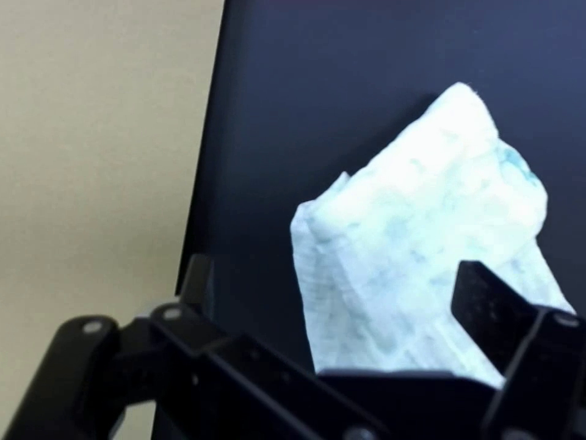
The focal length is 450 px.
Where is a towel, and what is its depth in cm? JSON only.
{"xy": [441, 205], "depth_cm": 22.1}
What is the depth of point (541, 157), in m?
0.24
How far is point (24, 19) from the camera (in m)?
0.24
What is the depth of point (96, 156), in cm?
25.5
